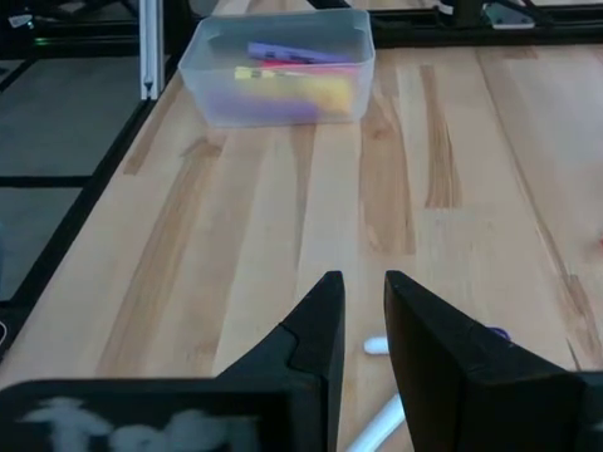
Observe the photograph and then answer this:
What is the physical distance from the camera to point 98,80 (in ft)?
7.19

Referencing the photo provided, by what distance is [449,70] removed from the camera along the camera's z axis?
0.47m

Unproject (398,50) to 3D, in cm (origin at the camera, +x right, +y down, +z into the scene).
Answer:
(12.3, -22.0, 50.7)

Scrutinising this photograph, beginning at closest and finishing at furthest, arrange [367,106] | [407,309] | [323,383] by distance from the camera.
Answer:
1. [323,383]
2. [407,309]
3. [367,106]

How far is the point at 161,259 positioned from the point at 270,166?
128mm

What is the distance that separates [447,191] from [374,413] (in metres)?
0.19

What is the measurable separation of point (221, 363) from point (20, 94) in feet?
8.11

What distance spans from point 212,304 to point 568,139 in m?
0.35

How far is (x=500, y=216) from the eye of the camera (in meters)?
0.31

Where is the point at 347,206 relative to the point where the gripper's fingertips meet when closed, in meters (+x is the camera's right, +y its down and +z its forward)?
(0.020, -0.034, 0.230)

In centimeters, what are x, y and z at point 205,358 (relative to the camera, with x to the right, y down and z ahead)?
(-6.0, 8.3, 26.3)

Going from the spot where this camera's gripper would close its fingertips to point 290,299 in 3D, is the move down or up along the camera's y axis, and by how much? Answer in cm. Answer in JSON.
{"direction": "down", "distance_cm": 3.2}

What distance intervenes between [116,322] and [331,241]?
0.16 m

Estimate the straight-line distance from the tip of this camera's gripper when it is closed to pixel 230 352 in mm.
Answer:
179

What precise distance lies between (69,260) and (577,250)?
0.38 m

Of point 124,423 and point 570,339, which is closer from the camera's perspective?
point 124,423

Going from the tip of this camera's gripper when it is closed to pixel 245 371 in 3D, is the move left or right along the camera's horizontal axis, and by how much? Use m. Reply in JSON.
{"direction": "left", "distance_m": 0.027}

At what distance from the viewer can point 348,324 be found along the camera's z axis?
26.7 cm

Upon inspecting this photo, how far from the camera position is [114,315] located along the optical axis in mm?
291

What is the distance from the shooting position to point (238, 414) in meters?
0.04

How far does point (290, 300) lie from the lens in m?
0.28

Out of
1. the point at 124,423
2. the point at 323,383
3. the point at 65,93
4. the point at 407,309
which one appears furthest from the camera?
the point at 65,93

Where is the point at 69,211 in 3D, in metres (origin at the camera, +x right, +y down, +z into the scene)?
(-0.198, -0.012, 0.366)

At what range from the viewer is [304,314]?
0.259ft

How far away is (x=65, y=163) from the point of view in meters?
1.74

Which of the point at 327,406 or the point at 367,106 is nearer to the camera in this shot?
the point at 327,406

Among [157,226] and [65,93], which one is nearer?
[157,226]
